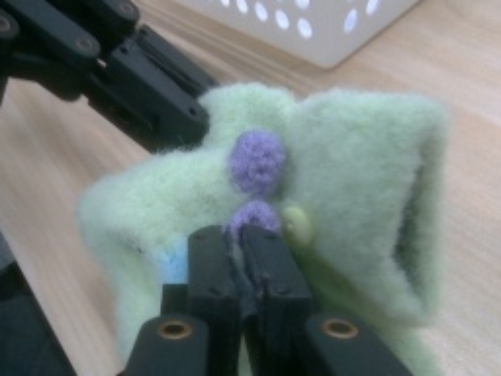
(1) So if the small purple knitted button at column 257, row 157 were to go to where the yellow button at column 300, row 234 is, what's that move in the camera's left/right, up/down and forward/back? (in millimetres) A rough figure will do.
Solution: right: 9 mm, down: 18 mm, back: 6 mm
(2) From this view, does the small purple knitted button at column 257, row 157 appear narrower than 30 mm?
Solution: yep
